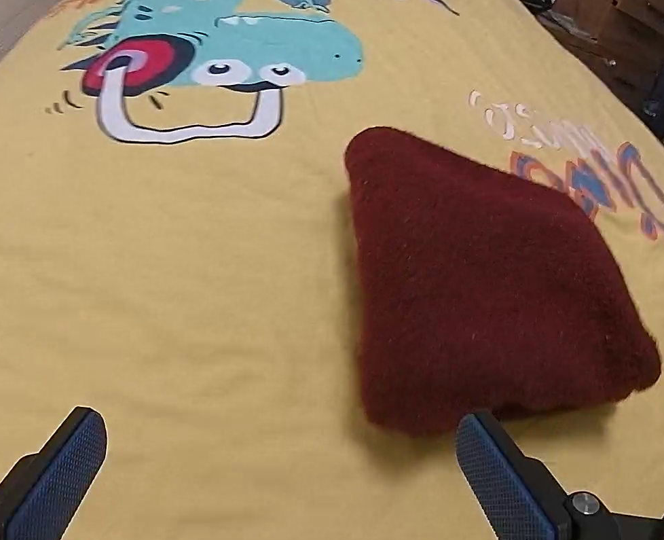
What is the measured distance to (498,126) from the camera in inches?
21.21

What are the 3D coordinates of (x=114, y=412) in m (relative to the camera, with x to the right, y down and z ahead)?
(-0.156, 0.103, 0.262)

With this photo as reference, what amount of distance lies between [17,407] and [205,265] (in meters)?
0.202

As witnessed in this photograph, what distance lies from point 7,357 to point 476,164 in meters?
0.446

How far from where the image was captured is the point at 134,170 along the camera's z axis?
1.326 ft

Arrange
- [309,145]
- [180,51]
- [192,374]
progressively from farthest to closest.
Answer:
[180,51], [309,145], [192,374]

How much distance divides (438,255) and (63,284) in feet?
1.024

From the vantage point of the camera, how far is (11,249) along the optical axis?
330mm

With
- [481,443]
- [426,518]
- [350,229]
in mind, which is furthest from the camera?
[350,229]

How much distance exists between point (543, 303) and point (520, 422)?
0.099m

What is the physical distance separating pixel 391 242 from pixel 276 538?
21.5 cm

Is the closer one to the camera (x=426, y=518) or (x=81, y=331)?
(x=426, y=518)

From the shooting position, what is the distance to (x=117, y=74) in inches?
20.77

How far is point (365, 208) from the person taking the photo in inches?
12.34

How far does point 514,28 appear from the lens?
90.3cm

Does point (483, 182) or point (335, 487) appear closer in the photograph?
point (335, 487)

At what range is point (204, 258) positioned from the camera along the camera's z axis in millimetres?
349

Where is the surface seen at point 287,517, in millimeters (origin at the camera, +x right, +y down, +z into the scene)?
(-25, 164, 242)

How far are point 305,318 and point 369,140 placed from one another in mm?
158

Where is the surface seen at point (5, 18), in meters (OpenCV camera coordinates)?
(-1.052, -0.883, 0.888)

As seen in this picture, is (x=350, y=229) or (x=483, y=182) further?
(x=350, y=229)

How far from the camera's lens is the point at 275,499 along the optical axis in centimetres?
24.8

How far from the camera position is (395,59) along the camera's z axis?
626 mm
